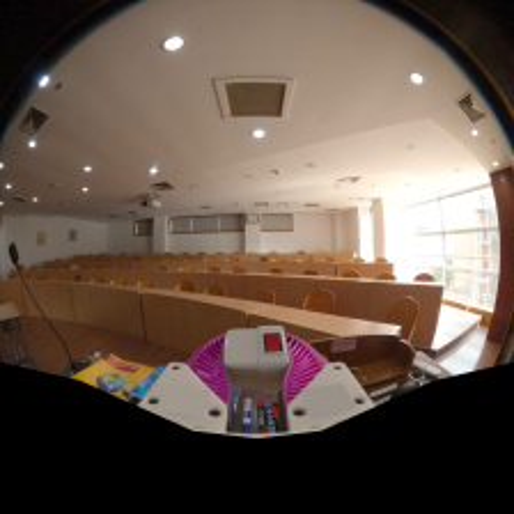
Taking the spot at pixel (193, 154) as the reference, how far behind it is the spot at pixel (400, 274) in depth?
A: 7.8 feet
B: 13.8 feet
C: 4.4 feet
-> A
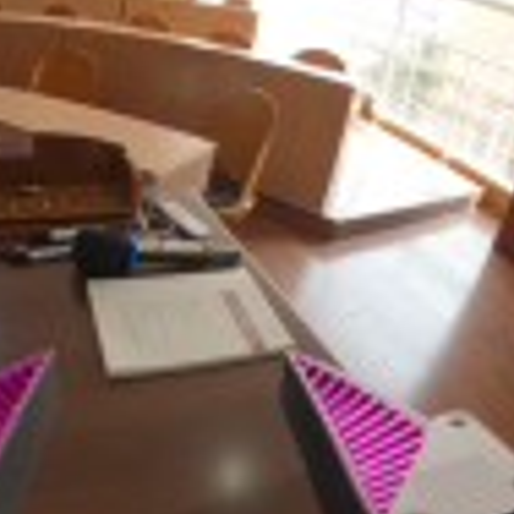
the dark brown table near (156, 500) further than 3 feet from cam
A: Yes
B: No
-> B
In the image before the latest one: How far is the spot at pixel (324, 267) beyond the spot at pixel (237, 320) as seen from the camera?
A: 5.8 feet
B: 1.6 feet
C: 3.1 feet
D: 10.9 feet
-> A
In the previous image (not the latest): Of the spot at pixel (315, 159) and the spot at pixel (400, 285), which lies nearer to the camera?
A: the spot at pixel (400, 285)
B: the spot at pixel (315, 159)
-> A
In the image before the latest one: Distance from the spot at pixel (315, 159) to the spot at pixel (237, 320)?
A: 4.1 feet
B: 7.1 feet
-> B
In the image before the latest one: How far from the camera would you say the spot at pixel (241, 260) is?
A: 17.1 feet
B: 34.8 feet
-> A
